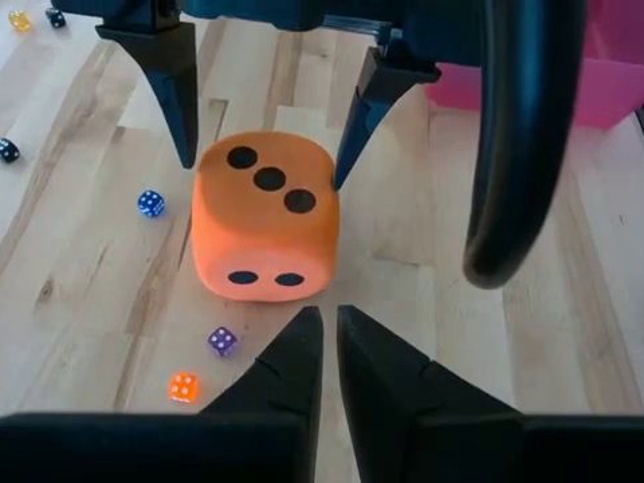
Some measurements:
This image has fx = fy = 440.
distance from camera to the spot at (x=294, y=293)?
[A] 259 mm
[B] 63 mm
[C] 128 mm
A
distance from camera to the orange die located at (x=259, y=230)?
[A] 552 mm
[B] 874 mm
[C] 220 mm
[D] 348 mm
C
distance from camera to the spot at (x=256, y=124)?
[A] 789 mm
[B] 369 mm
B
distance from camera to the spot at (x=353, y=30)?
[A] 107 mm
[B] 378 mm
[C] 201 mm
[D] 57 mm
C
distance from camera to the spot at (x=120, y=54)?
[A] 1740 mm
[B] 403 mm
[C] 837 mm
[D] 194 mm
B
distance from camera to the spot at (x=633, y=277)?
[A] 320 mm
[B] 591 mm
A
